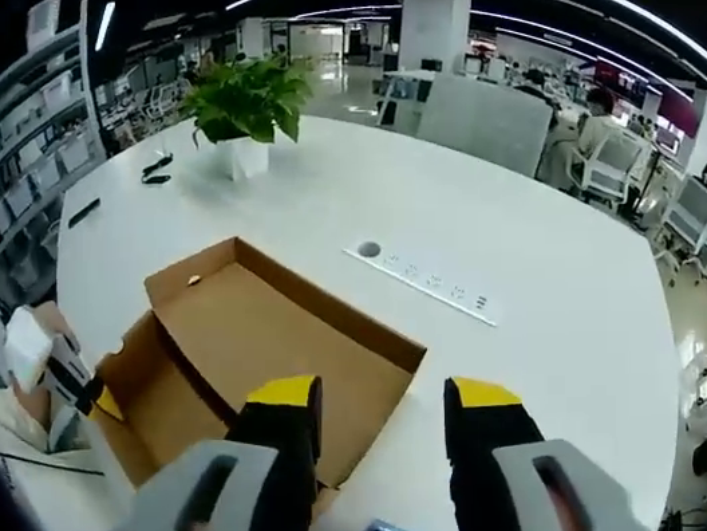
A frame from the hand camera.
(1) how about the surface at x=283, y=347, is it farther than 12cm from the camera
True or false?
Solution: True.
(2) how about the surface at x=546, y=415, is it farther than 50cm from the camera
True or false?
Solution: False.
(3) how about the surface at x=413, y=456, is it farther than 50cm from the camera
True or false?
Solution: False.
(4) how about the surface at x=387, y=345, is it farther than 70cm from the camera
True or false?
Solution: False.
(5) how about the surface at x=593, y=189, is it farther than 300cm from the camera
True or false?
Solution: False.
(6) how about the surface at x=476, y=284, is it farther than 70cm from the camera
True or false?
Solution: False.
